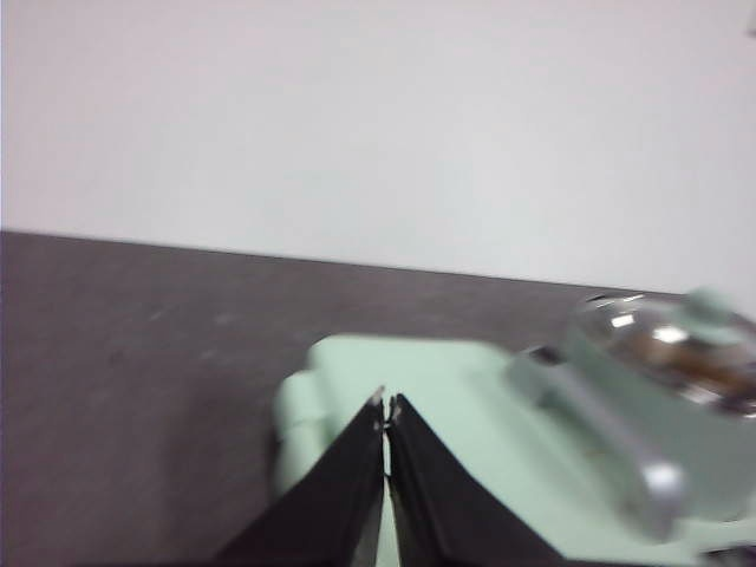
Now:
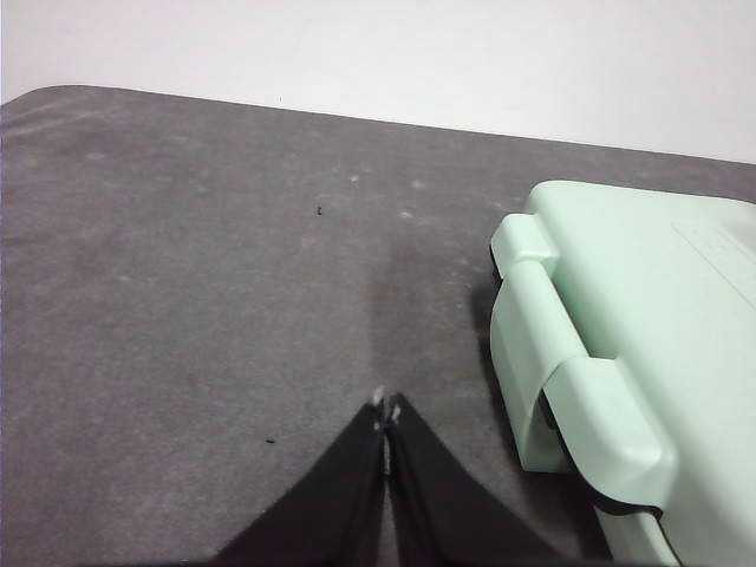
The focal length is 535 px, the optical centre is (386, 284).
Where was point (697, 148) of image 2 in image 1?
[468, 267]
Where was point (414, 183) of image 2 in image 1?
[217, 318]
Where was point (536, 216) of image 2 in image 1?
[313, 375]
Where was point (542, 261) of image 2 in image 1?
[314, 424]
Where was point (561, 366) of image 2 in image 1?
hidden
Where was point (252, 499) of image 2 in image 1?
out of view
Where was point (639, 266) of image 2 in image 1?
hidden
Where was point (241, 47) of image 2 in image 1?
[33, 180]
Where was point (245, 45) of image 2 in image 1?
[37, 177]
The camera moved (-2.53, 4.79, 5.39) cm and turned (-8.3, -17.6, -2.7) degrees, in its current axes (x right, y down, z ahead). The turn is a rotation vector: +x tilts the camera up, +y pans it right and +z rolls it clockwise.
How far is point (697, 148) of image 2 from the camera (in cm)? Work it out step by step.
In image 1: (468, 267)
Lens distortion: small
Corrected for the turn = (468, 267) rotated by (8.3, 17.6, 2.7) degrees = (657, 191)
Disparity in y = 191 - 148 = 43 px
Pixels from centre = 191 - 284 = -93 px
Depth = (focal length · move down - pixels from centre · move ahead) / disparity = (535 · 4.79 - (-93) · 5.39) / 43 = (2562.65 - (-501.27)) / 43 = 3063.92 / 43 = 71.3 cm
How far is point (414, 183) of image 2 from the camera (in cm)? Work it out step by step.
In image 1: (217, 318)
Lens distortion: small
Corrected for the turn = (217, 318) rotated by (8.3, 17.6, 2.7) degrees = (387, 236)
Disparity in y = 236 - 183 = 53 px
Pixels from centre = 236 - 284 = -48 px
Depth = (focal length · move down - pixels from centre · move ahead) / disparity = (535 · 4.79 - (-48) · 5.39) / 53 = (2562.65 - (-258.72)) / 53 = 2821.37 / 53 = 53.2 cm
